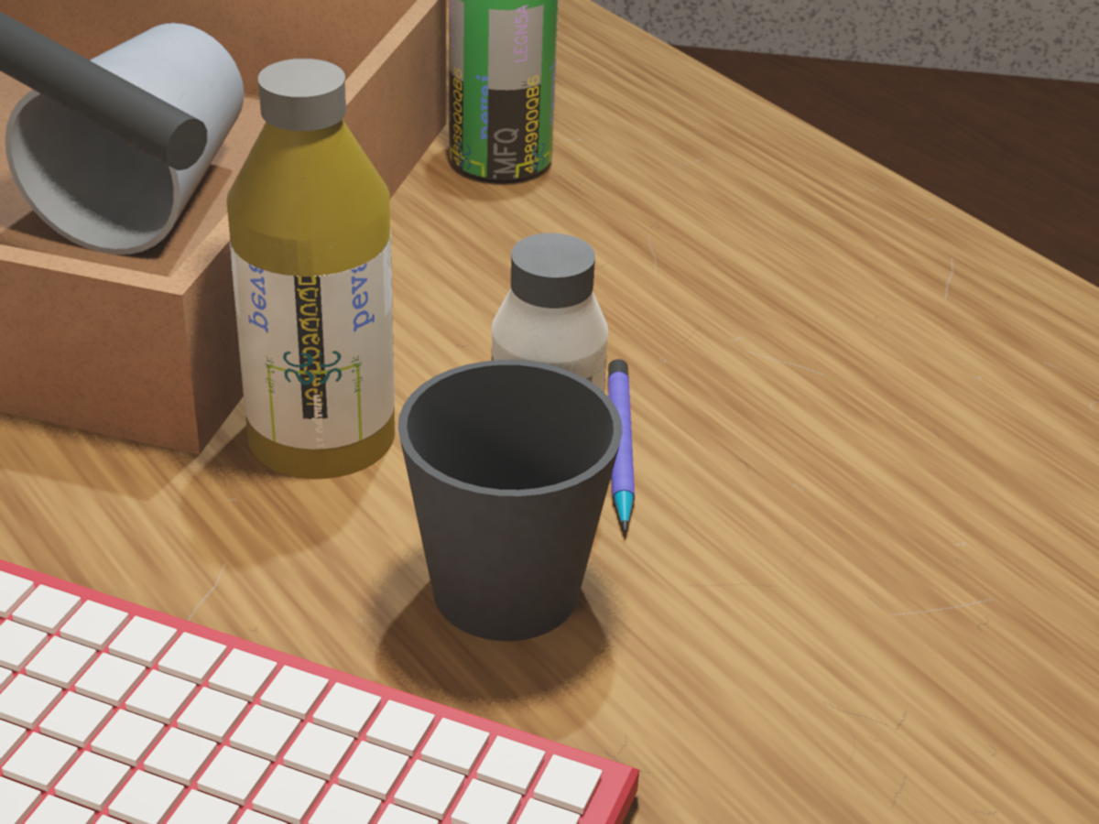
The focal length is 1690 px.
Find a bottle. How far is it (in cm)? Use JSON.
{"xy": [312, 282], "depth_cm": 60.4}
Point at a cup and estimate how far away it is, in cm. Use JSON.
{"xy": [508, 536], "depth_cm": 55.1}
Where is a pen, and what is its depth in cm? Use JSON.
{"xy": [625, 452], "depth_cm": 66.5}
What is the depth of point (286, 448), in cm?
65.1
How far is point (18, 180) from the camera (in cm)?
76.9
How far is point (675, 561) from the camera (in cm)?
62.7
